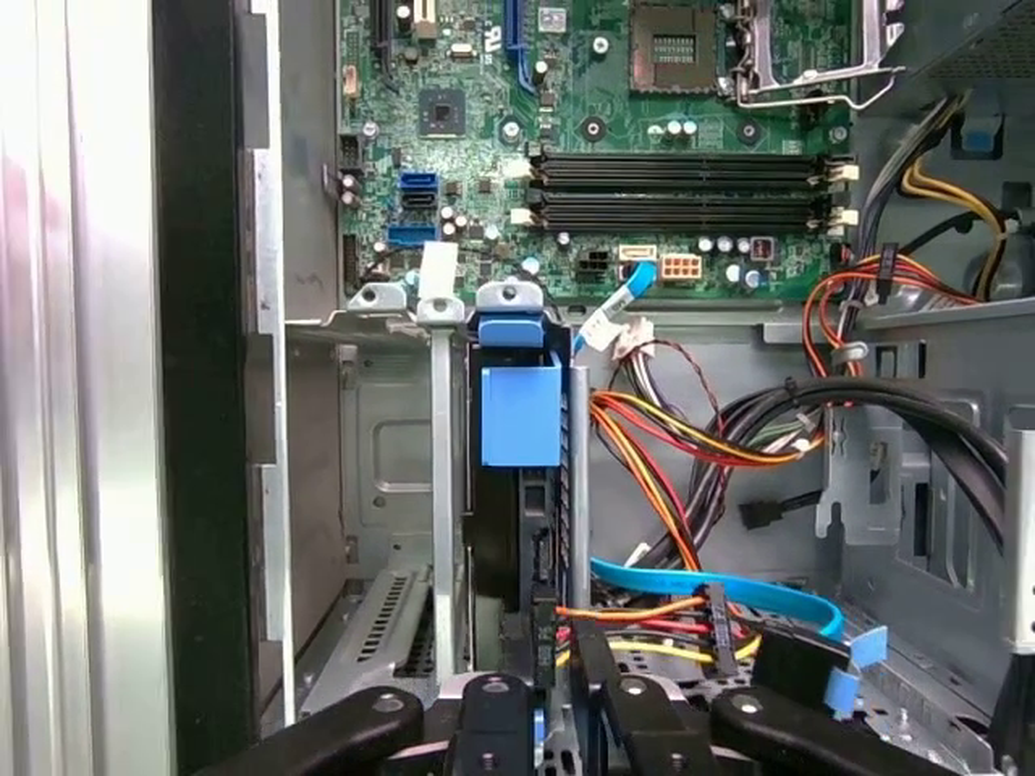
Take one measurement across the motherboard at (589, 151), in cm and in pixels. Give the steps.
Physical span: about 23.9 cm
Endpoints: (340, 151), (846, 151)
Span in pixels = 846 - 340 = 506 px
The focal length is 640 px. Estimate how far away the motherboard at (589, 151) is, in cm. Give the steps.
Depth = focal length * physical span / span in pixels = 640 * 23.9 / 506 = 30.2 cm
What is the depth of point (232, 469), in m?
0.150
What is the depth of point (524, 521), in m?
0.173
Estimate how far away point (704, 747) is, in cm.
8.7
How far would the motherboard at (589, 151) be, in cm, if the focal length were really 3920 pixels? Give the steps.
Depth = focal length * physical span / span in pixels = 3920 * 23.9 / 506 = 185.2 cm
